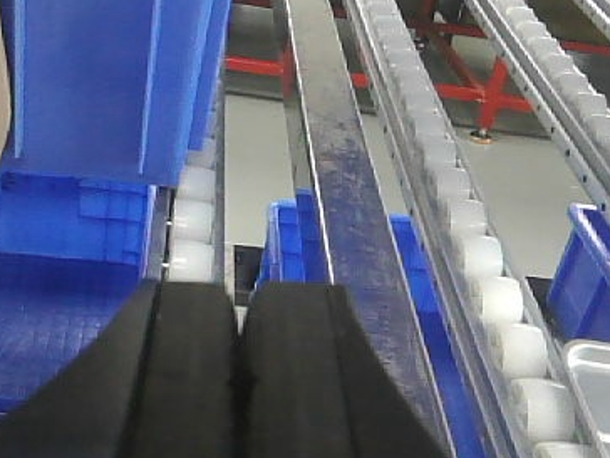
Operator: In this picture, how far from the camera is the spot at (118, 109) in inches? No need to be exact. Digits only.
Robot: 16
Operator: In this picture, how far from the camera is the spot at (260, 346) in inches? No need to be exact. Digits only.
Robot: 4
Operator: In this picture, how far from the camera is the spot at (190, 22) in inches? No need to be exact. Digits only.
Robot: 15
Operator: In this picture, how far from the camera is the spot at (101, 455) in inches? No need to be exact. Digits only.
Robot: 3
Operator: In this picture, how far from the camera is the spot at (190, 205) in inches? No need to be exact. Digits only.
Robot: 19
